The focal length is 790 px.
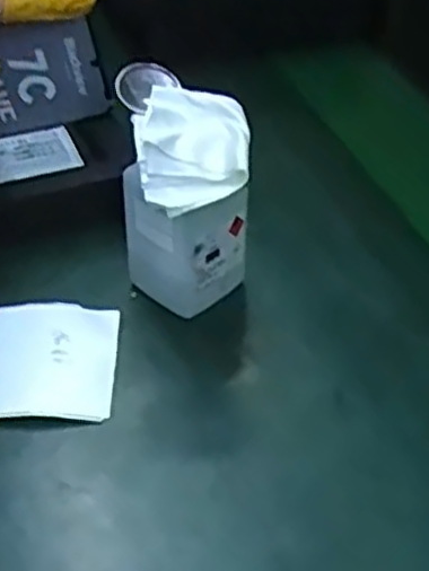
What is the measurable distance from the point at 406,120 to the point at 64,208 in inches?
10.40

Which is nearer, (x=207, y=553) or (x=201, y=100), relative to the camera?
(x=207, y=553)

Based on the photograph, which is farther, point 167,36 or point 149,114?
point 167,36

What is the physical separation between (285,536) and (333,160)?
0.987 feet

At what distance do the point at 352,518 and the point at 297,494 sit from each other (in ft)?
0.092

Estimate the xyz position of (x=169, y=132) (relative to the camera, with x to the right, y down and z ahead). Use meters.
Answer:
(-0.021, -0.073, 0.387)

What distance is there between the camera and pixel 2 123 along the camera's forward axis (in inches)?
20.35

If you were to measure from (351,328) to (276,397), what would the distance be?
2.84 inches

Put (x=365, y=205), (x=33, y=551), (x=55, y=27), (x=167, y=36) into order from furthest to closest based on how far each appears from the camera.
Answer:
(x=167, y=36)
(x=365, y=205)
(x=55, y=27)
(x=33, y=551)

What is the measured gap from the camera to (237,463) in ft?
1.241

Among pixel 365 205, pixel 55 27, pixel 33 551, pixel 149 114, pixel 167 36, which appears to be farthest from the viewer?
pixel 167 36

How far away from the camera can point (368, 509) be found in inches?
14.06

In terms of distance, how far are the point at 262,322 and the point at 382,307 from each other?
75 mm

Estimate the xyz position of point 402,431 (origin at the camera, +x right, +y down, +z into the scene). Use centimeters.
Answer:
(9.5, 7.4, 39.4)

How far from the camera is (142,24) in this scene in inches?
25.57

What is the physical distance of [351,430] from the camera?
1.292ft

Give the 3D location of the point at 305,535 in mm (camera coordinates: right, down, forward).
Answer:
(41, 113, 349)

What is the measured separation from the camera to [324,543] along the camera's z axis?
1.134 feet

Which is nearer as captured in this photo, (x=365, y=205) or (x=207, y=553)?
(x=207, y=553)

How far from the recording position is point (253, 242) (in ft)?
1.645

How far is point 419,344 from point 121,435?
17.8 cm

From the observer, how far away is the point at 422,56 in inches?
31.51

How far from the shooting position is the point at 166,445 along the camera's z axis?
15.11 inches
